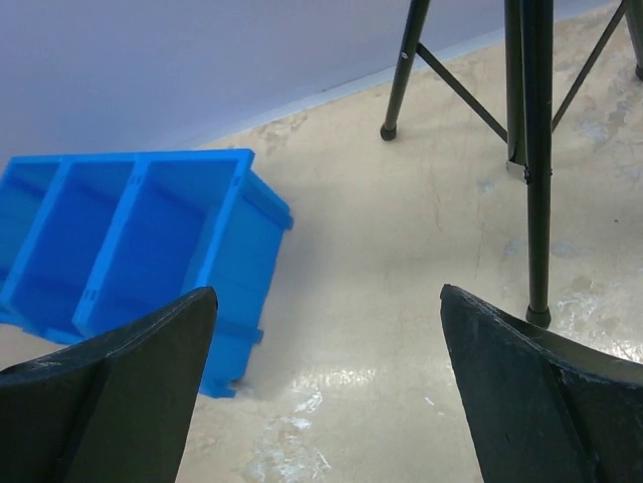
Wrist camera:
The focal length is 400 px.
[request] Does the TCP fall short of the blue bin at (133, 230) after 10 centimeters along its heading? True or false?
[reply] True
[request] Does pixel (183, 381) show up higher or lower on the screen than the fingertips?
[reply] Lower
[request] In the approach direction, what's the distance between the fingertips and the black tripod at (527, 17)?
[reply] Around 11.5 centimeters
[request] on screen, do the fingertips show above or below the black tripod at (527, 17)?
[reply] Below
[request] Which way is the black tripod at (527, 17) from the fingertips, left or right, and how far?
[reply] Right by 9.3 centimeters
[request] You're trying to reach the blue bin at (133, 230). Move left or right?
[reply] Left
